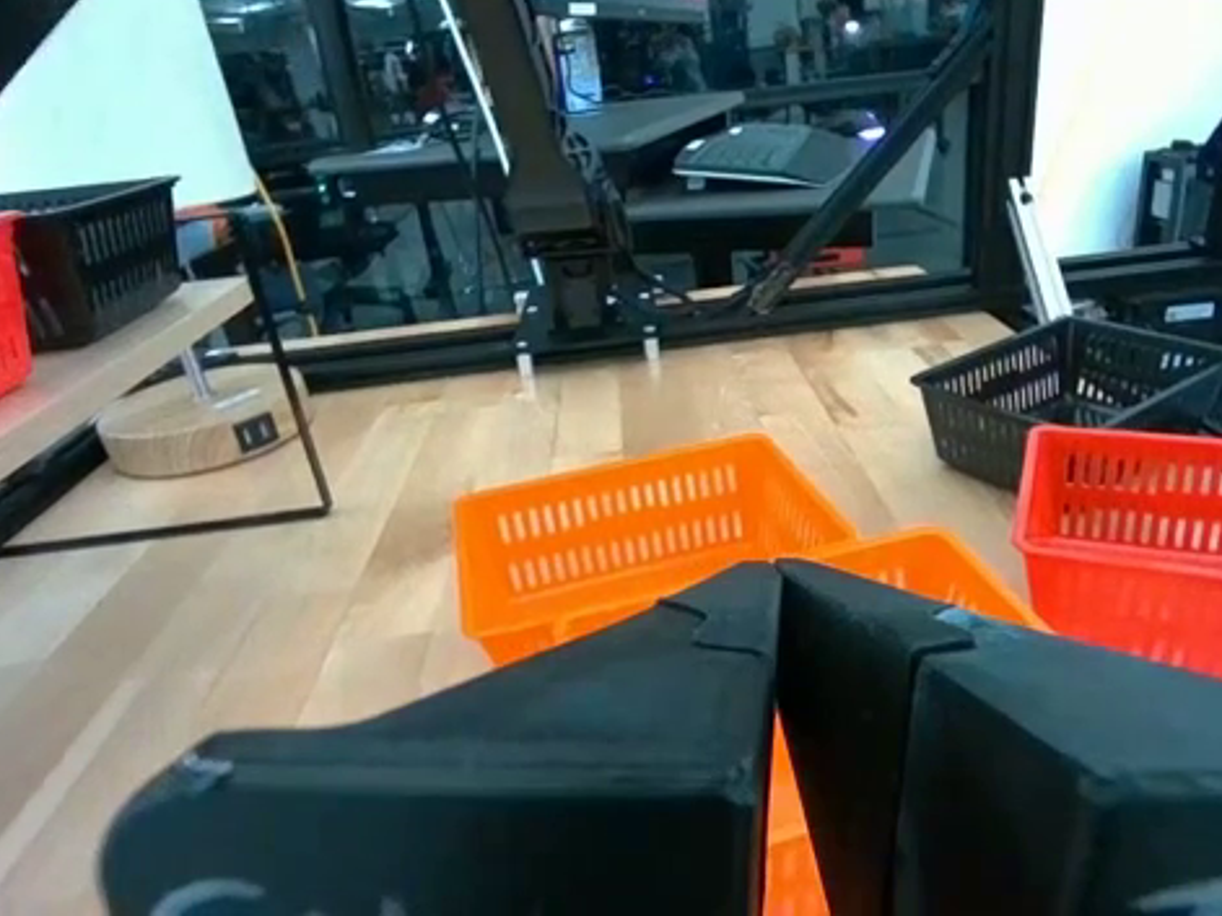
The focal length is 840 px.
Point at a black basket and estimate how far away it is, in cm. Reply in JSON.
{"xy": [1085, 372], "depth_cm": 53.4}
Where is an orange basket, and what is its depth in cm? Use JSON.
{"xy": [590, 541], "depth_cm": 41.1}
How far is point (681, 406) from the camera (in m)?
0.604
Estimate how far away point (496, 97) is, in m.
0.578
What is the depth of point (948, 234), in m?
0.824
